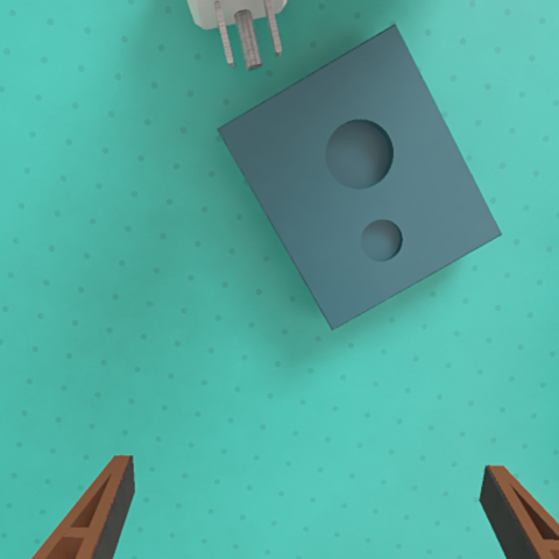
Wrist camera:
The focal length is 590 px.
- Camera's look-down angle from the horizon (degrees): 81 degrees
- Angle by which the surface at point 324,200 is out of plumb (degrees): 90 degrees
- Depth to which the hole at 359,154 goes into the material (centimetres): 0.6 centimetres
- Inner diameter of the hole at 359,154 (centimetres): 1.9 centimetres
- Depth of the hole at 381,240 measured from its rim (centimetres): 0.3 centimetres
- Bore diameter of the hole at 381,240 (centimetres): 1.2 centimetres
